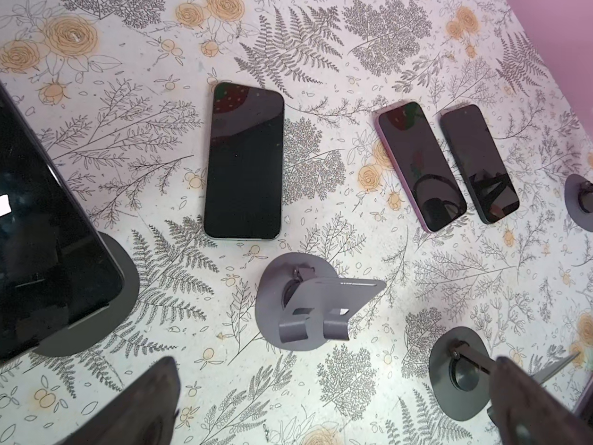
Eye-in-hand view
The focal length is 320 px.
(1) my fingertips and the dark phone seen at 5,259, less than 3 inches apart? Return a boolean.
Solution: false
(2) The round-based stand seen at 458,380: how far above or below the gripper axis, as the wrist camera sees it?
Solution: down: 8.9 inches
(3) What lateral offset separates the pink-edged phone seen at 402,125 from the gripper's fingertips?
Solution: right: 2.9 inches
(4) Tell me which way, left or right, the TCP should go for the round-based stand seen at 458,380.
Solution: right
(5) How far must the end effector move forward until its tips are level with the round-based stand seen at 458,380?
Solution: 5.8 inches
(6) Give me the range from the camera to the pink-edged phone seen at 402,125.
Solution: 14.6 inches
